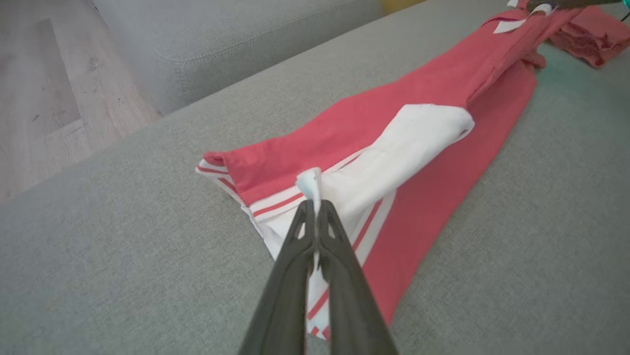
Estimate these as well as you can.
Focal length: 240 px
* **sensor-to-spot at [139, 144] distance:** 25.8cm
* **sensor-to-spot at [399, 123] distance:** 15.2cm
* **sensor-to-spot at [428, 283] distance:** 16.4cm
